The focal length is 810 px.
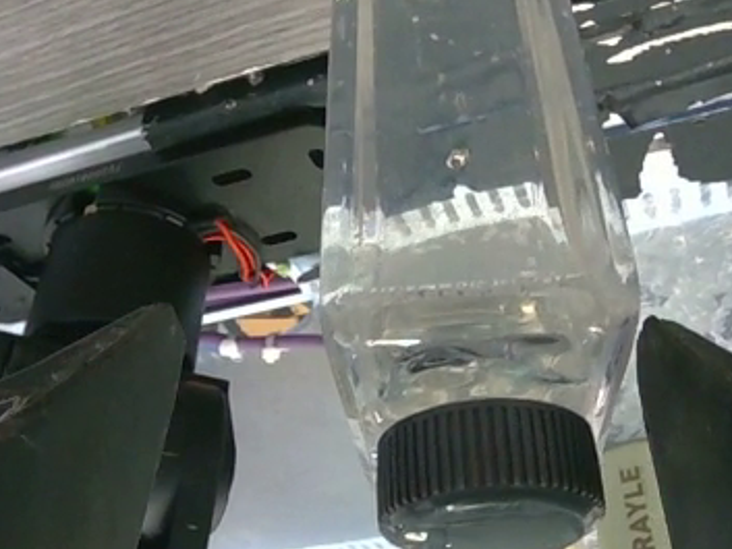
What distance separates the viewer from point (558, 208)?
0.12 meters

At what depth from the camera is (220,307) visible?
0.39m

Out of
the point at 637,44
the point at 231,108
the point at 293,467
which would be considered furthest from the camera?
the point at 293,467

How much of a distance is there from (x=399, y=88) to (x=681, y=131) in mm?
197

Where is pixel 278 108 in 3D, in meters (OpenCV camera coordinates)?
(-0.031, -0.060, 0.295)

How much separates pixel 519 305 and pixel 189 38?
0.19m

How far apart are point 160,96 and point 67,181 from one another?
0.197 ft

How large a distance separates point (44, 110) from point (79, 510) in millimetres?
223

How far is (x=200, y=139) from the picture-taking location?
30.7 cm

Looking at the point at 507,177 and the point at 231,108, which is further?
the point at 231,108

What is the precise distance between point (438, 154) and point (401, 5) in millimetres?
38

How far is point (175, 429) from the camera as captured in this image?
254 millimetres

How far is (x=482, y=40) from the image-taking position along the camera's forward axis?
0.14 meters

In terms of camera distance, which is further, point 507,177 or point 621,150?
point 621,150

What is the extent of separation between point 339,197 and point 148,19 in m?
0.17

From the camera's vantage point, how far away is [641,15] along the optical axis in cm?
25.8

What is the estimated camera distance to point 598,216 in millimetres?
122

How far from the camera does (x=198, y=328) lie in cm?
31.1

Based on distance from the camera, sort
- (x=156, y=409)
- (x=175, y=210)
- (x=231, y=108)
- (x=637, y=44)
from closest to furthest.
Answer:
(x=156, y=409), (x=637, y=44), (x=231, y=108), (x=175, y=210)

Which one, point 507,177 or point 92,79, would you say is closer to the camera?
point 507,177

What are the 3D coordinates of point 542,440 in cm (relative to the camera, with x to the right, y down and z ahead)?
(2.5, 2.4, 11.6)

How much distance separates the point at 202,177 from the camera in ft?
1.03

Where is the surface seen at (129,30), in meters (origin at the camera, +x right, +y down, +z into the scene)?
(-0.077, -0.080, 0.268)
